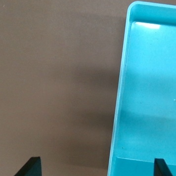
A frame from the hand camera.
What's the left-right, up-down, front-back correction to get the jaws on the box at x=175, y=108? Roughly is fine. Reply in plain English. You'd move 15 cm right, 0 cm up and 24 cm forward.
